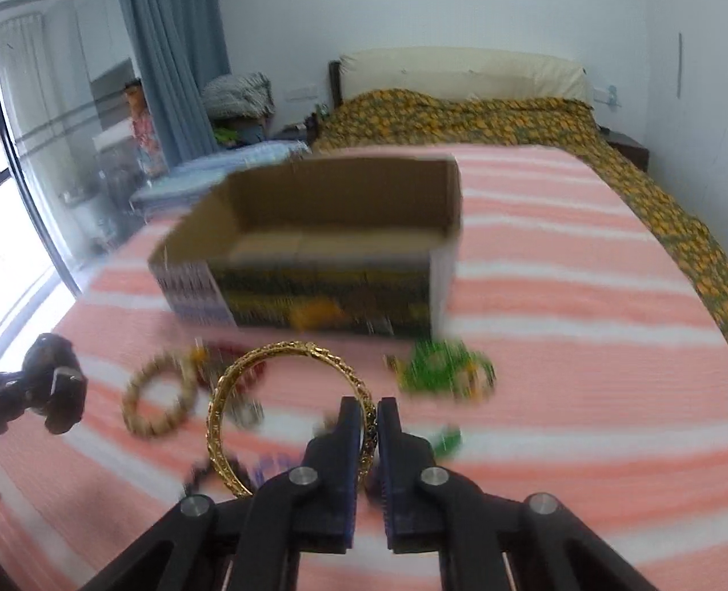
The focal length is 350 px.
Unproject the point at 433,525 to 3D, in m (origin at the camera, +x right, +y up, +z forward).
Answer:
(0.014, -0.047, 0.060)

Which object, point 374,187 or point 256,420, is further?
point 374,187

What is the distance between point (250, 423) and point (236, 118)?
240.9 cm

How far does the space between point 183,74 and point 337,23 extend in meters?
1.111

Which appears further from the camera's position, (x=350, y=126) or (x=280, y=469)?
(x=350, y=126)

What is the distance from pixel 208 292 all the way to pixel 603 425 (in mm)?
342

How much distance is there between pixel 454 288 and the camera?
32.9cm

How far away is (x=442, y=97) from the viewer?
76.13 inches

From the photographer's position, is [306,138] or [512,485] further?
[306,138]

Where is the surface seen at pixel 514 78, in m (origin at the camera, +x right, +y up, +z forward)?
(0.954, 1.404, 1.783)

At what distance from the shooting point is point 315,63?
2090mm

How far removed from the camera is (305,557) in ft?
0.527

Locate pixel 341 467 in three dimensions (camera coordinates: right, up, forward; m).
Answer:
(-0.005, -0.041, 0.077)

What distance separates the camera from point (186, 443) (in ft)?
0.751

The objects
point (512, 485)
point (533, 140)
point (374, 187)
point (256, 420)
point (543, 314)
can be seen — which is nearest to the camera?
point (512, 485)

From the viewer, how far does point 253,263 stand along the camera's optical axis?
0.261 m

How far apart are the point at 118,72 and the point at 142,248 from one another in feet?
8.108

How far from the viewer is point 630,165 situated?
1.292m

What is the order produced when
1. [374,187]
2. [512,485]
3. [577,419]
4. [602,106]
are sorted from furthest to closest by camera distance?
1. [602,106]
2. [374,187]
3. [577,419]
4. [512,485]

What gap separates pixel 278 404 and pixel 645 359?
31.1cm

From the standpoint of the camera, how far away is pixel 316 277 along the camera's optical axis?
257 mm

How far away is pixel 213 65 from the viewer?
2016 millimetres

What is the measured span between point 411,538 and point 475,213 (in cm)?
43.3
